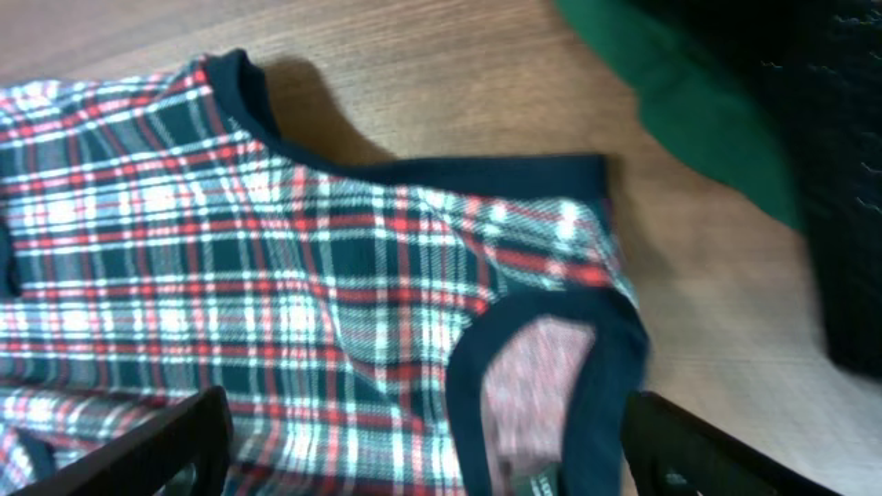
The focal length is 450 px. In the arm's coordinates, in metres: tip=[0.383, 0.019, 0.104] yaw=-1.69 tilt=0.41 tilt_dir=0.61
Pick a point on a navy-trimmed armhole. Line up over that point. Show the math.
Navy-trimmed armhole: pixel (598, 307)
Spot straight below the gripper: (505, 297)
Gap right in the image ≈ 0.038 m
Gap up in the image ≈ 0.002 m
Image right, in the arm's axes = (cos(yaw), sin(yaw)) = (cos(-1.69), sin(-1.69)) = (-0.119, -0.993)
Image up, in the arm's axes = (-sin(yaw), cos(yaw)) = (0.993, -0.119)
Move = gap right · image right + gap up · image up = 0.038 · (-0.119, -0.993) + 0.002 · (0.993, -0.119) = (-0.003, -0.038) m
Goal = tip + move = (0.383, 0.019) + (-0.003, -0.038) = (0.380, -0.019) m
Length of the move = √((-0.003)² + (-0.038)²) = 0.038 m
Lined up before moving (within 0.02 m)? 0.038 ≥ 0.02, so no
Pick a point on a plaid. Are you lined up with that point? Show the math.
Plaid: pixel (234, 269)
Spot straight below the gripper: (505, 297)
Gap right in the image ≈ -0.150 m
Gap up in the image ≈ 0.003 m
Image right, in the arm's axes = (cos(yaw), sin(yaw)) = (cos(-1.69), sin(-1.69)) = (-0.119, -0.993)
Image up, in the arm's axes = (-sin(yaw), cos(yaw)) = (0.993, -0.119)
Move = gap right · image right + gap up · image up = -0.150 · (-0.119, -0.993) + 0.003 · (0.993, -0.119) = (0.021, 0.149) m
Goal = tip + move = (0.383, 0.019) + (0.021, 0.149) = (0.404, 0.168) m
Length of the move = √(0.021² + 0.149²) = 0.150 m
Lined up (within 0.02 m)? 0.150 ≥ 0.02, so no
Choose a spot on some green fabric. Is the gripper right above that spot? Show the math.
Green fabric: pixel (703, 117)
Spot straight below the gripper: (505, 297)
Gap right in the image ≈ 0.072 m
Gap up in the image ≈ 0.074 m
Image right, in the arm's axes = (cos(yaw), sin(yaw)) = (cos(-1.69), sin(-1.69)) = (-0.119, -0.993)
Image up, in the arm's axes = (-sin(yaw), cos(yaw)) = (0.993, -0.119)
Move = gap right · image right + gap up · image up = 0.072 · (-0.119, -0.993) + 0.074 · (0.993, -0.119) = (0.065, -0.080) m
Goal = tip + move = (0.383, 0.019) + (0.065, -0.080) = (0.448, -0.061) m
Length of the move = √(0.065² + (-0.080)²) = 0.103 m
Lined up (within 0.02 m)? 0.103 ≥ 0.02, so no
